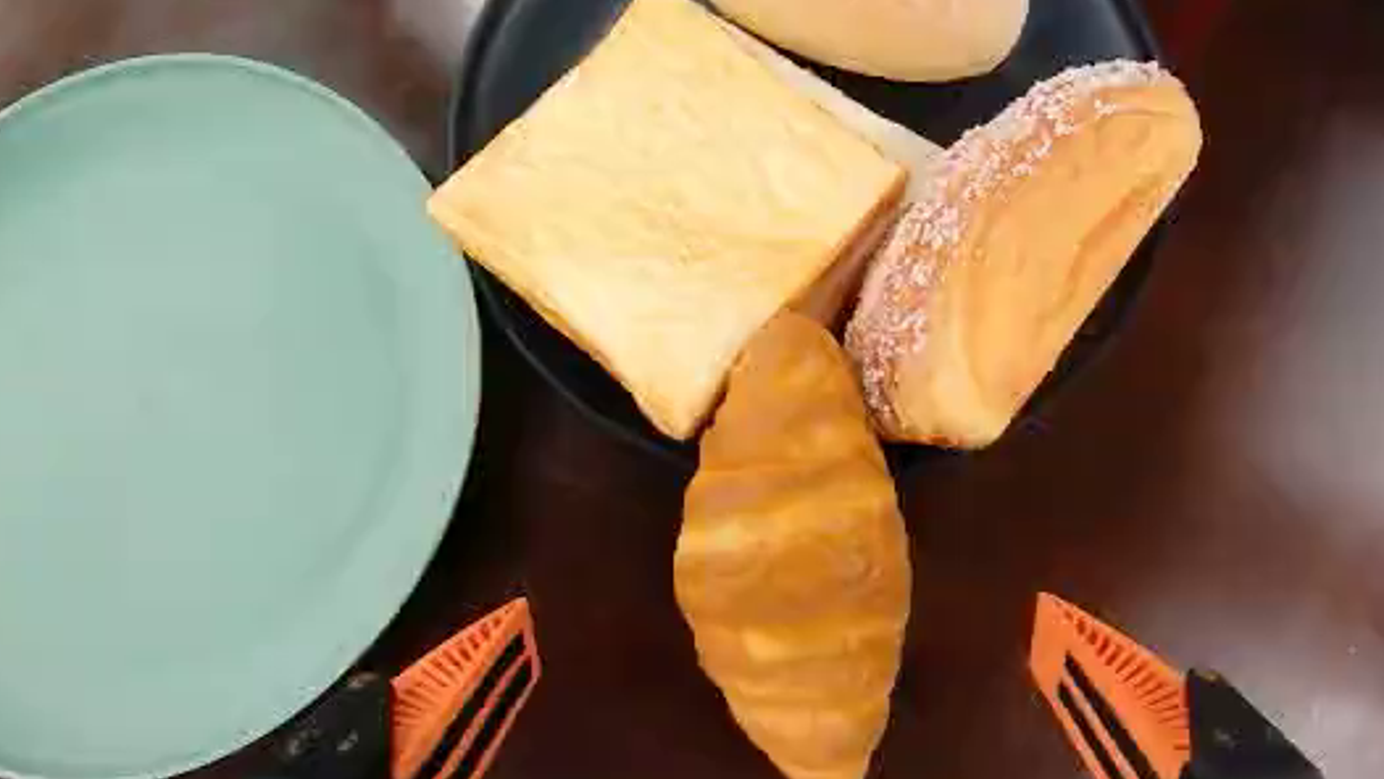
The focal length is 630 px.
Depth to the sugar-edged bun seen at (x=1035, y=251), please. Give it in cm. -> Estimated at 17.5 centimetres.
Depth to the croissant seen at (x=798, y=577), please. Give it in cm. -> Estimated at 16.3 centimetres.
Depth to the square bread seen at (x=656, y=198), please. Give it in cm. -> Estimated at 19.7 centimetres.
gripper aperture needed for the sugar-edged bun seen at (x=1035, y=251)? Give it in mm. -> roughly 61 millimetres
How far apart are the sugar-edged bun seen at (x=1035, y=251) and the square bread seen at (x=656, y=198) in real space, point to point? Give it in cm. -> Roughly 11.4 centimetres in a straight line.
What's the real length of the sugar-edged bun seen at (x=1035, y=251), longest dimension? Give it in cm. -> Best guess, 13.2 centimetres.
